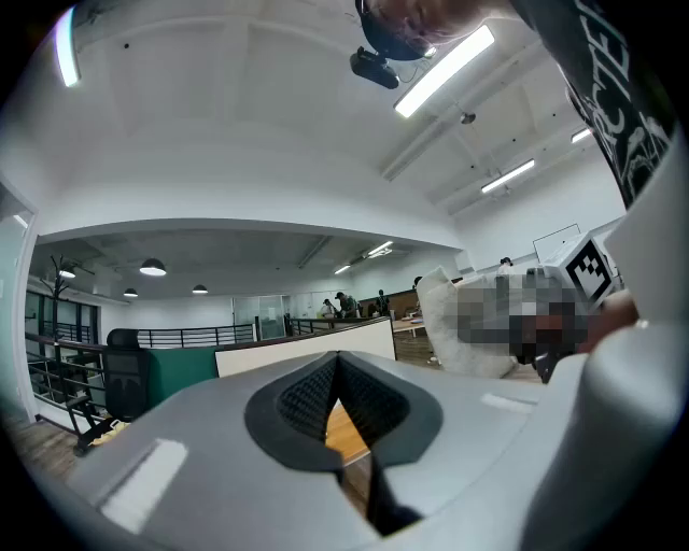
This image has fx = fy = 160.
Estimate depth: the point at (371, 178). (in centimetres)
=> 261 cm, roughly.
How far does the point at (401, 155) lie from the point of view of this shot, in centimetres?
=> Approximately 249 cm.
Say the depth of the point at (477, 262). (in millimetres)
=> Approximately 3893 mm.
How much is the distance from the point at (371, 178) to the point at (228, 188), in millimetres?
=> About 2258 mm.
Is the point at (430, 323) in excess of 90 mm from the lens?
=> yes
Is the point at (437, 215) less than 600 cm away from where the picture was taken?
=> yes
